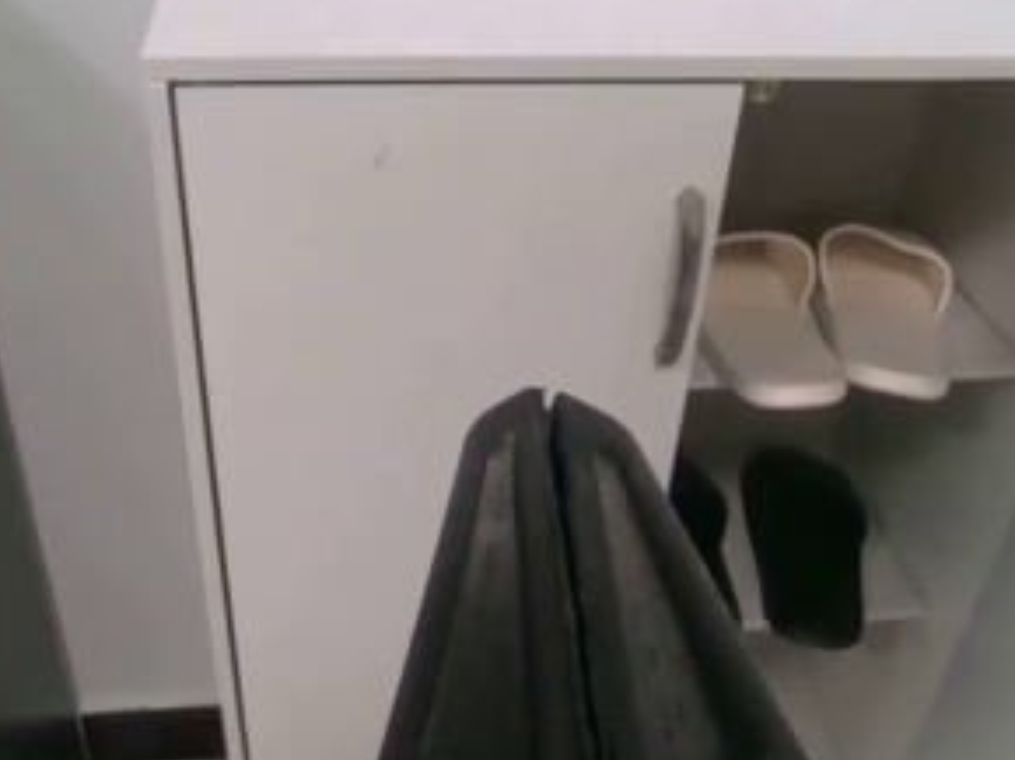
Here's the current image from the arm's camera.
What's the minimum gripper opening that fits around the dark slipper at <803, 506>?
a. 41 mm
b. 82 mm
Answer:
b
